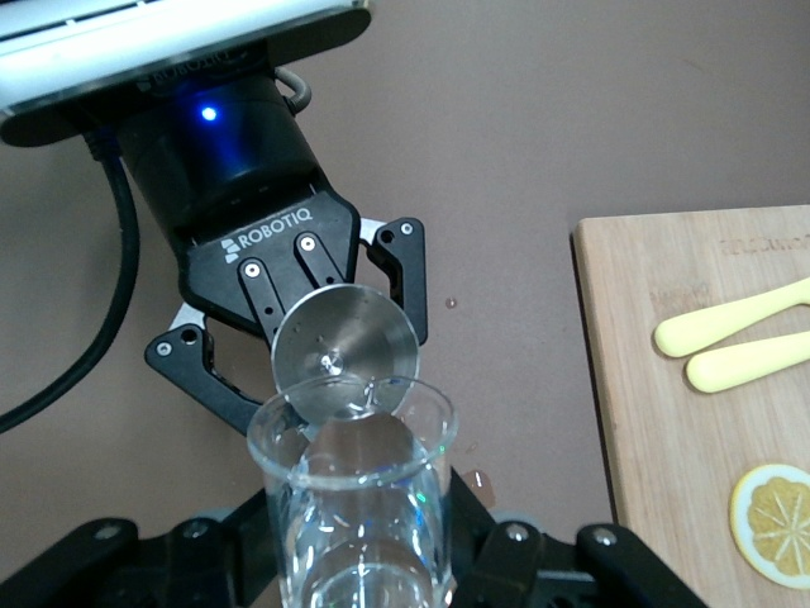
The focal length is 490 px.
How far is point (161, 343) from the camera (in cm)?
17.4
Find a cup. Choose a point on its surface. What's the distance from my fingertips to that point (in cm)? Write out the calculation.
Where the fingertips would meet: pixel (376, 484), depth: about 16.4 cm
Cup: pixel (356, 480), depth: about 11.2 cm
Forward = object depth - fingertip depth = 11.2 - 16.4 = -5.2 cm
Right of the fingertips: about -0.1 cm
Down from the fingertips: about -2.0 cm
Distance = sqrt(forward^2 + right^2 + down^2) = sqrt((-5.2)^2 + (-0.1)^2 + (-2.0)^2) = 5.6 cm
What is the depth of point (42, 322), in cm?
30.7
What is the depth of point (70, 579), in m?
0.09
